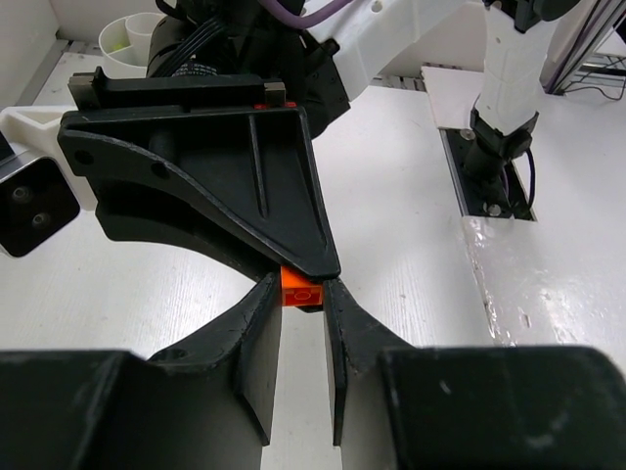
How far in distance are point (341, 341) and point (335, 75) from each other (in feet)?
0.759

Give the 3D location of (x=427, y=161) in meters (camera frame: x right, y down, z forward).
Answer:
(0.196, -0.139, 0.668)

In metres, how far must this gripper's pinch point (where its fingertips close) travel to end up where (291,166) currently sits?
0.049

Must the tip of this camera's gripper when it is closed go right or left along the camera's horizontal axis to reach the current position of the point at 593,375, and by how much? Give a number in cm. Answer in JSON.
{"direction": "right", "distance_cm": 3.0}

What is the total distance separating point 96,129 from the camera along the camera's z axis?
0.493 feet

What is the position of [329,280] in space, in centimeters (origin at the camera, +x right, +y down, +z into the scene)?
(0.5, 1.4, 13.5)

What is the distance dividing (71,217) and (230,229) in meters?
0.103

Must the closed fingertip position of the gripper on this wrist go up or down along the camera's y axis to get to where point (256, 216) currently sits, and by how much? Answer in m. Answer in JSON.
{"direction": "up", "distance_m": 0.025}

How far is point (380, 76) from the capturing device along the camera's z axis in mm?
808

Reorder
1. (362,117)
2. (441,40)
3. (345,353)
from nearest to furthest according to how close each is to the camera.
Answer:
1. (345,353)
2. (362,117)
3. (441,40)

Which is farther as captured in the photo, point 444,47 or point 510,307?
point 444,47

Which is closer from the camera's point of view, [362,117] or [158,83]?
[158,83]

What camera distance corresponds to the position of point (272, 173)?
0.158 metres

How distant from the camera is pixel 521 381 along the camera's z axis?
1.27 inches

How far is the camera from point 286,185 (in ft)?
0.510

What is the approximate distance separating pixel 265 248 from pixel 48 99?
0.692 meters

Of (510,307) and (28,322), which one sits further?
(510,307)

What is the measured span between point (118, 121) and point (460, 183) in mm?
588

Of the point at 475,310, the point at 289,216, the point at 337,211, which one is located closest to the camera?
the point at 289,216

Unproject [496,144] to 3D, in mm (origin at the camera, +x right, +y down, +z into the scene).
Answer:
(262, -139, 552)

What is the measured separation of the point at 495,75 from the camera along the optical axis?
44.8 centimetres

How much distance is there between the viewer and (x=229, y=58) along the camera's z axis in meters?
0.221

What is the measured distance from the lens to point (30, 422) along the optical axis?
3.0cm

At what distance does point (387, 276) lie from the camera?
0.533 metres

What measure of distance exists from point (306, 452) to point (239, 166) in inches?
13.91

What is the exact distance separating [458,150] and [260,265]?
0.621m

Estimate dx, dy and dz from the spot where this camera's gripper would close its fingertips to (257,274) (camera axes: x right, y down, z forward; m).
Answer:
(-0.018, -0.002, 0.009)
